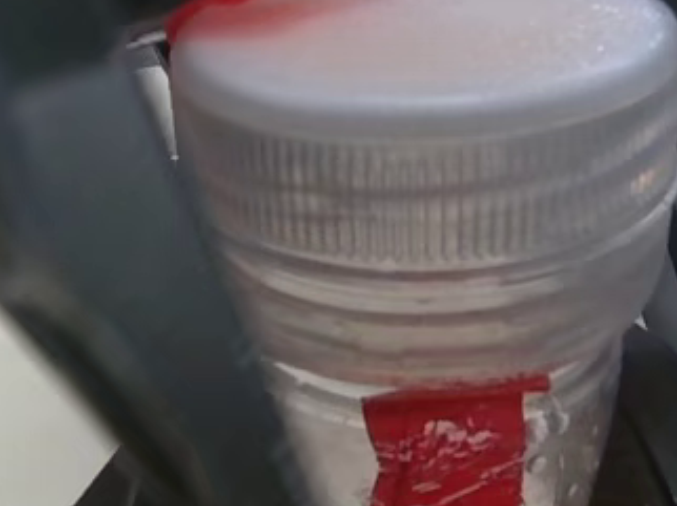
### Please tell me the depth of the spot at (619,345) as seen from the camera.
[A] 0.063 m
[B] 0.036 m
[A] 0.063 m

### I'd like to know the distance between the spot at (585,391) and the spot at (671,185). (in m)
0.016 m

### Quick sanity check: the spot at (152,500) more than 0.03 m out from the camera?
[A] Yes
[B] No
[A] Yes

### What's the depth to the spot at (383,465)?
[A] 0.109 m
[B] 0.058 m
[B] 0.058 m

### Does the spot at (585,391) sit beyond the 0.1 m mark from the camera?
[A] Yes
[B] No
[B] No

